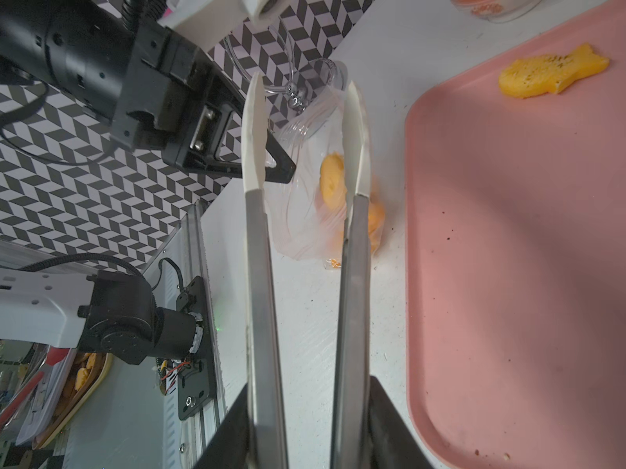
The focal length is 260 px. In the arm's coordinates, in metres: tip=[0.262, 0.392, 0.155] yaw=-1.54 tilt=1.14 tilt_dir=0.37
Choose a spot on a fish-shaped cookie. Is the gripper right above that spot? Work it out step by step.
Fish-shaped cookie: pixel (551, 72)
Where the gripper would land: (408, 410)
Offset right in the picture ≈ 0.159 m
Offset up in the picture ≈ 0.208 m
Picture right, in the arm's axes = (cos(yaw), sin(yaw)) = (cos(-1.54), sin(-1.54)) = (0.031, -1.000)
Picture up, in the arm's axes = (-sin(yaw), cos(yaw)) = (1.000, 0.031)
Move = offset right · picture right + offset up · picture up = 0.159 · (0.031, -1.000) + 0.208 · (1.000, 0.031) = (0.213, -0.153) m
Goal = tip + move = (0.262, 0.392) + (0.213, -0.153) = (0.475, 0.239) m
Distance to move = √(0.213² + (-0.153)²) = 0.262 m
Lined up (within 0.02 m)? 0.262 ≥ 0.02, so no
